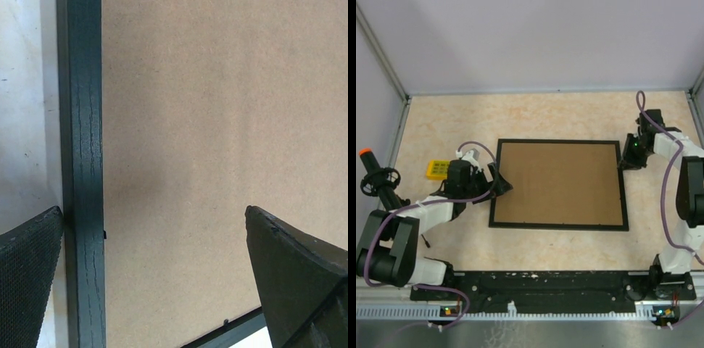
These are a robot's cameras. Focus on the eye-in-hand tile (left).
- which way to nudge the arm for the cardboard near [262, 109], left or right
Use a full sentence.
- To line up with the cardboard near [262, 109], the gripper must shift right.
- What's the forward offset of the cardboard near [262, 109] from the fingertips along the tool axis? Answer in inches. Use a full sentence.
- Projected onto the approach axis, the distance from the fingertips to the cardboard near [262, 109] comes to 3.8 in.
